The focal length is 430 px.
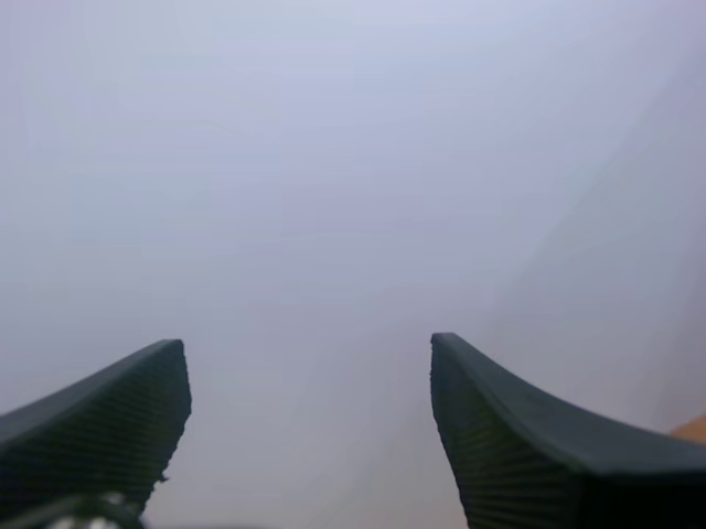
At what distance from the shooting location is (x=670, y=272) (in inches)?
21.17

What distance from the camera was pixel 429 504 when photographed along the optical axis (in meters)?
0.52

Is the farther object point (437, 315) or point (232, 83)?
point (437, 315)

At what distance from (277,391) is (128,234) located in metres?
0.19

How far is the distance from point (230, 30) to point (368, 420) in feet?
1.24

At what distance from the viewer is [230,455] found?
409mm

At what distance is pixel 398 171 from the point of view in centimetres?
38.3

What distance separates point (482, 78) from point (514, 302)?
0.23 m

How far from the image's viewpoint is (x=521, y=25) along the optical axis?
0.39 metres

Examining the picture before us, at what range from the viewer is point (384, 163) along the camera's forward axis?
1.233ft

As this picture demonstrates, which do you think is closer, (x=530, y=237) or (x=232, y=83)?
(x=232, y=83)

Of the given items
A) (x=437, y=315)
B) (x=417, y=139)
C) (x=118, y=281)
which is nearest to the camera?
(x=118, y=281)

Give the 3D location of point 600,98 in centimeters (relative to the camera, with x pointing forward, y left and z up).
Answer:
(43.5, -24.6, 16.9)

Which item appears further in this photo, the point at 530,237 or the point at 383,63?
the point at 530,237

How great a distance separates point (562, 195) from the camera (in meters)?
0.45

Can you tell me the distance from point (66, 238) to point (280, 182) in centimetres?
16.1

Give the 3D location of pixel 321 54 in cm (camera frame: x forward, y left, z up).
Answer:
(33.4, 3.1, 16.4)

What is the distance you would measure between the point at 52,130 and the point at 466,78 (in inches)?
12.77

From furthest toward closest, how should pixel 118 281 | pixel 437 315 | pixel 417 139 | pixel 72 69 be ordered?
pixel 437 315, pixel 417 139, pixel 118 281, pixel 72 69

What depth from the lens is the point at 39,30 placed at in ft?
0.89

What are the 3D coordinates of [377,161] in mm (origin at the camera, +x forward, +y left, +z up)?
(373, -15, 88)

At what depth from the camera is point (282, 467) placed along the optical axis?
434 millimetres

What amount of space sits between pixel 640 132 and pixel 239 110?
1.384 feet
